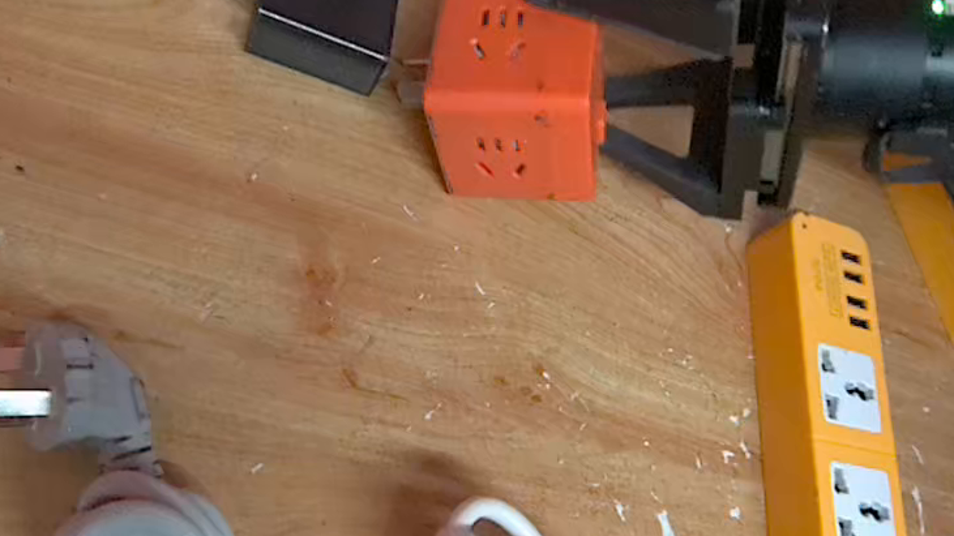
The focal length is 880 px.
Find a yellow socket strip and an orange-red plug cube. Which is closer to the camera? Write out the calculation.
Yellow socket strip: at (818, 341), depth ≈ 37.9 cm
Orange-red plug cube: at (514, 90), depth ≈ 31.4 cm
Comparison: 31.4 < 37.9
Answer: orange-red plug cube
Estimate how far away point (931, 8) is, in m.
0.280
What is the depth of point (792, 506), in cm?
36.2
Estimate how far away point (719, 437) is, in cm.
37.5
